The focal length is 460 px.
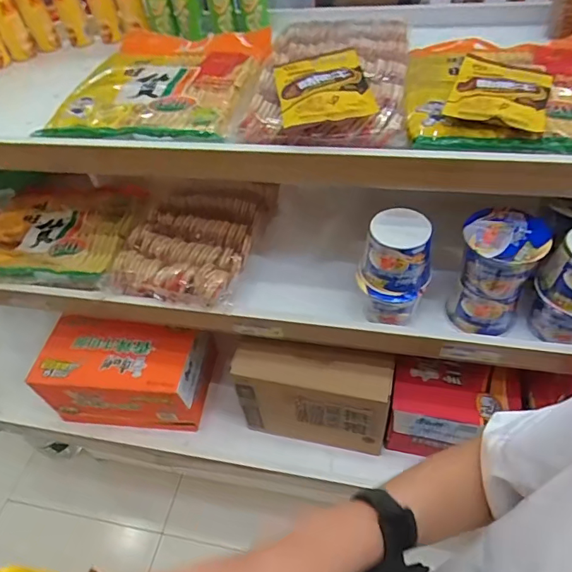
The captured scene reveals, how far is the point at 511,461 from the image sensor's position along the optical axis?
1.164 ft

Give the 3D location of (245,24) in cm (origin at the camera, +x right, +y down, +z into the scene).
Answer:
(-11.0, -71.4, 124.4)

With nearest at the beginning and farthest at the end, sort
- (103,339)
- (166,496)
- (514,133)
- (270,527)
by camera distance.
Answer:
(514,133), (103,339), (270,527), (166,496)

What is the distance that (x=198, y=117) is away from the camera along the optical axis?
865mm

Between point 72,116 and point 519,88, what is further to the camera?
point 72,116

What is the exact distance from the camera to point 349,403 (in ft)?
3.155

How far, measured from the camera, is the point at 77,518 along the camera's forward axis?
1.568m

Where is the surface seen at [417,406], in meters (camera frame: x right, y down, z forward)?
(0.283, 0.260, 0.983)

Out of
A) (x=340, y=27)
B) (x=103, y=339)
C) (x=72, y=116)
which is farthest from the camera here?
(x=103, y=339)

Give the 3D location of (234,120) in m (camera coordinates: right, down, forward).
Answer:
(-0.093, -0.301, 0.826)

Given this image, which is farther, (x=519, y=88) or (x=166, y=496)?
(x=166, y=496)

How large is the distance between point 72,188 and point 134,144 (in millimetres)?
649

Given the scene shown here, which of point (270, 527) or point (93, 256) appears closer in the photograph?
point (93, 256)

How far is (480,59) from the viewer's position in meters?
0.870

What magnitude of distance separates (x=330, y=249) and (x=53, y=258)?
2.155 feet

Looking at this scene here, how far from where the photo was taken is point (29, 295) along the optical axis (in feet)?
3.359

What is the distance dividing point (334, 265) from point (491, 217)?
357 millimetres

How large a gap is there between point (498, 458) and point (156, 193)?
1.071 m

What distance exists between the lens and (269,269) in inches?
40.38

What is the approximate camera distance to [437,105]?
0.795m

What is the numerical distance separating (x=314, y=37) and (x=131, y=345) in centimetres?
85.8

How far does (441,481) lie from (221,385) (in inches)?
36.72

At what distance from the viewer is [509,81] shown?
2.627 ft
